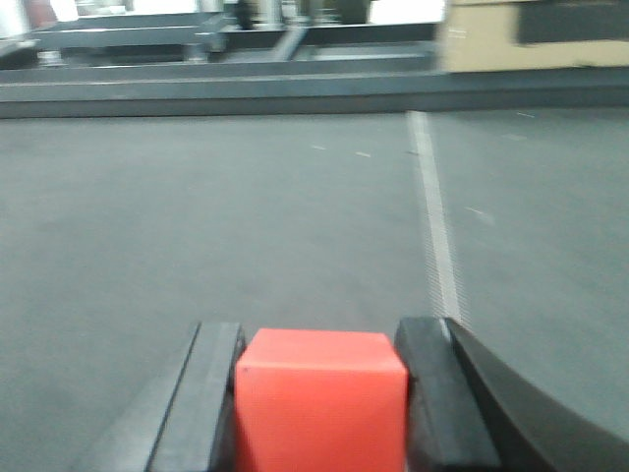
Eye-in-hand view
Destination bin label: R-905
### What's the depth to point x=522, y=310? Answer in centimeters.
52.9 cm

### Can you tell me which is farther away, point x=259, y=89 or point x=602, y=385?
point x=259, y=89

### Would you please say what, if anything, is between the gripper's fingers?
A red, block-like object is between the gripper's fingers.

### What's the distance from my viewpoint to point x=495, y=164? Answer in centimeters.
81.2 cm

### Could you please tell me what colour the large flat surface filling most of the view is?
The large flat surface is dark grey with a slightly greenish tint.

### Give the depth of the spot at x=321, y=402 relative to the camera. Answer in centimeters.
9.2 cm

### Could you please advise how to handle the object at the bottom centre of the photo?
Keep a steady, gentle grip on its sides and lower it slowly onto a clear, flat spot before letting go.

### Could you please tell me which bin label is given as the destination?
Bin R-905.

